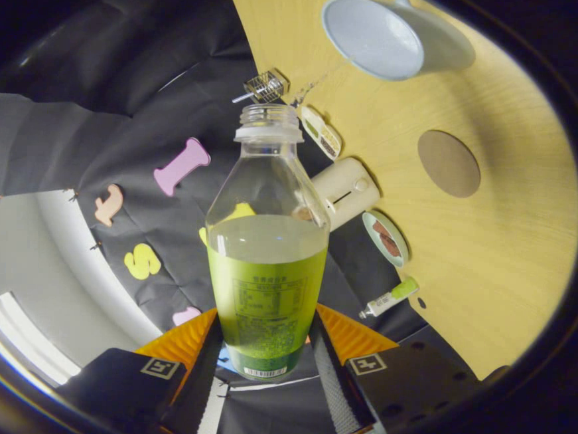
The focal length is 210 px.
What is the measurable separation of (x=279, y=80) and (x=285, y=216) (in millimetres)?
571

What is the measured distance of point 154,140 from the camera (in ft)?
2.43

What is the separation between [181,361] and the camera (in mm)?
63

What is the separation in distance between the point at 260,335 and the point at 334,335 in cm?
3.9

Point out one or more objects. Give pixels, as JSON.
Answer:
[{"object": "cup", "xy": [393, 38]}]

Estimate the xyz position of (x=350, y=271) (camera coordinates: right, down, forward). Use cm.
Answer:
(23.4, 23.3, 76.4)

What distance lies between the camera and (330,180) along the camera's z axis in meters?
0.52

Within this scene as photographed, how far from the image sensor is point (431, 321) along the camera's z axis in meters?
0.64

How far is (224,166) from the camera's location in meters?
0.75

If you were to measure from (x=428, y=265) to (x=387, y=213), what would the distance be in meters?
0.24

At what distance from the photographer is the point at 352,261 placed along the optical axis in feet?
2.48

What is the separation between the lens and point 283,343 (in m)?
0.10

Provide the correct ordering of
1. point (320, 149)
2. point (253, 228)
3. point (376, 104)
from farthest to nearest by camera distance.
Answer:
point (320, 149) > point (376, 104) > point (253, 228)

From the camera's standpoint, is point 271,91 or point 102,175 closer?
point 271,91

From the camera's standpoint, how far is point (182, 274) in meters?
0.84

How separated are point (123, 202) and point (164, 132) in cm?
43.3

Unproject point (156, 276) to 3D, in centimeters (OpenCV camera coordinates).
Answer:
(-63.5, 33.1, 85.3)
